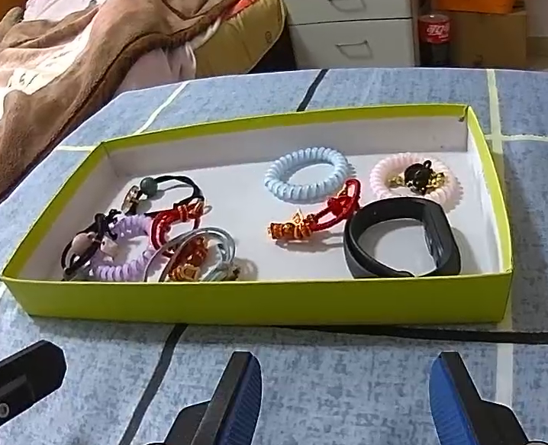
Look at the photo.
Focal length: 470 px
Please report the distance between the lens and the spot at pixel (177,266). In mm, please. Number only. 259
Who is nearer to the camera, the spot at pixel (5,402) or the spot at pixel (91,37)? spot at pixel (5,402)
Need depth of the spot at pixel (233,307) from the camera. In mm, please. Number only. 213
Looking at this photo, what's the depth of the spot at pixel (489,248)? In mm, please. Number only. 220
